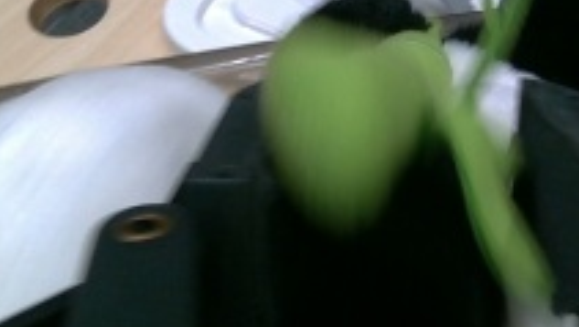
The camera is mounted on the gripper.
Input: How far is point [253, 320] to point [248, 270], in mm? Roughly is fine. Say it as you would aloud.
Output: Seven millimetres
Input: How far is point [218, 278] to point [157, 306], in mm? Roughly is fine. Say it as you would aloud.
Output: Nineteen millimetres
Input: How far is point [193, 201] to point [561, 215], in mm? Roughly is fine. Say it as you would aloud.
Output: Fifty millimetres
Input: In this picture, how far from the camera is point [561, 215], in mm? Roughly is fine. Say it as you would aloud.
Output: Eighty-one millimetres
Input: Taking point [193, 201] as the reference, how far behind it is point [12, 20] in depth, in mm? Roughly is fine. Say it as you would aloud.
Output: Three hundred seven millimetres
Input: How far away does point [253, 320] sit from the point where this was shot, in mm? Roughly is fine. Say it as you would aloud.
Output: Seventy-nine millimetres
